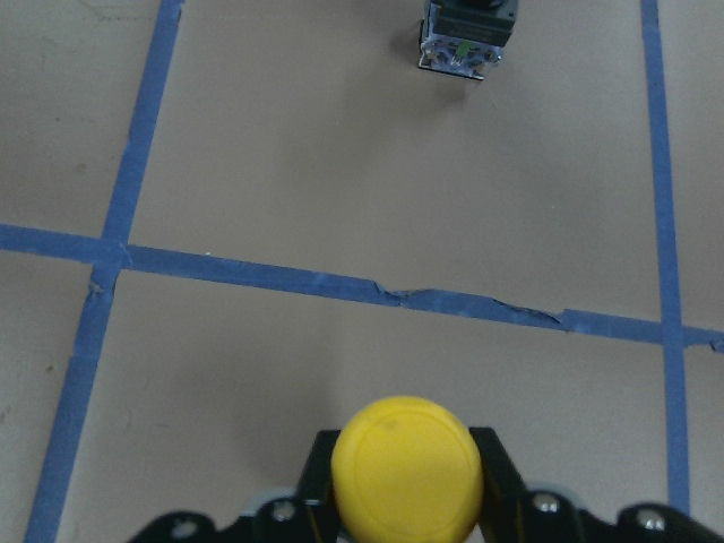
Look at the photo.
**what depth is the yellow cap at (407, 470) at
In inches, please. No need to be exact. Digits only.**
5

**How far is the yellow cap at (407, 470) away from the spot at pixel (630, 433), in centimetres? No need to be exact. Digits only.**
13

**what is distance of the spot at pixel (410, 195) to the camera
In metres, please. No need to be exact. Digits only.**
0.23

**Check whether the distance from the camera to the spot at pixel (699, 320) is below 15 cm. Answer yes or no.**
No.

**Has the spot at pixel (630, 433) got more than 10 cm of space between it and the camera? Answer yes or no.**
Yes.

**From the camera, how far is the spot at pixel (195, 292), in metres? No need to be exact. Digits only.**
0.20

